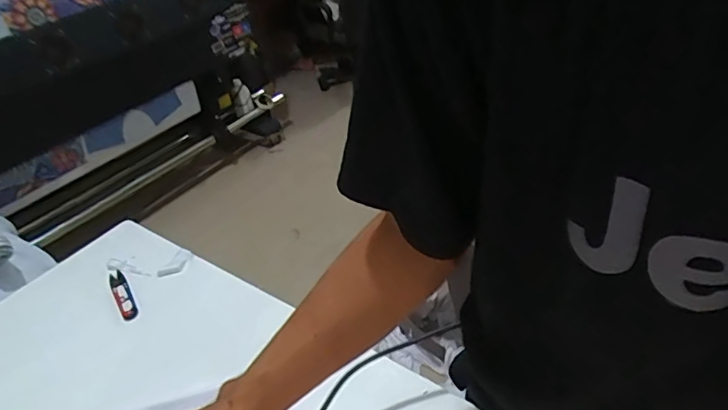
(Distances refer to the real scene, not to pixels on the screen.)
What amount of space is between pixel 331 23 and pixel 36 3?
1390mm

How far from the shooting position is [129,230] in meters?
0.90

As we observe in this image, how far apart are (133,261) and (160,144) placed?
163.8cm

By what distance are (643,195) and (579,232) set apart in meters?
0.04

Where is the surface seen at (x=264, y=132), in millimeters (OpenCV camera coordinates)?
(-542, -395, 2742)

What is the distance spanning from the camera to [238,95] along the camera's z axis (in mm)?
2554

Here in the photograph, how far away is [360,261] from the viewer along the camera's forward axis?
1.424 feet

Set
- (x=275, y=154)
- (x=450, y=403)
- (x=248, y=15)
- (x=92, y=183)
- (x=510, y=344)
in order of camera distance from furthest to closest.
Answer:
(x=275, y=154) > (x=248, y=15) > (x=92, y=183) > (x=450, y=403) > (x=510, y=344)

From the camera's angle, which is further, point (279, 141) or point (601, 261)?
point (279, 141)

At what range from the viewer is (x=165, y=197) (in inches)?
93.99

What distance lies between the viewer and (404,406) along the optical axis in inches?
22.51

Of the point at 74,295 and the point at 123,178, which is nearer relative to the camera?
the point at 74,295

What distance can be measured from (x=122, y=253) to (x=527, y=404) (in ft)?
2.29

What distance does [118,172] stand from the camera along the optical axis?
86.91 inches

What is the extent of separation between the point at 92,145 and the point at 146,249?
1.43m

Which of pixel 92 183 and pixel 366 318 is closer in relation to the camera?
pixel 366 318

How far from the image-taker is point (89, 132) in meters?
1.99

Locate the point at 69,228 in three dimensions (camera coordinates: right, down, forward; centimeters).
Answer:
(-122.4, 9.6, 210.1)

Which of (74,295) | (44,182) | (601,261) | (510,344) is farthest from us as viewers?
(44,182)

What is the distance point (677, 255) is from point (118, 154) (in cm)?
228.8

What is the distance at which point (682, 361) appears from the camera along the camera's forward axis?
34.3 cm

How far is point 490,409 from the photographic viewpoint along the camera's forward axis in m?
0.54

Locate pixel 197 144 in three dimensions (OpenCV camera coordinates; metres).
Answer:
(-0.814, -0.297, 2.469)
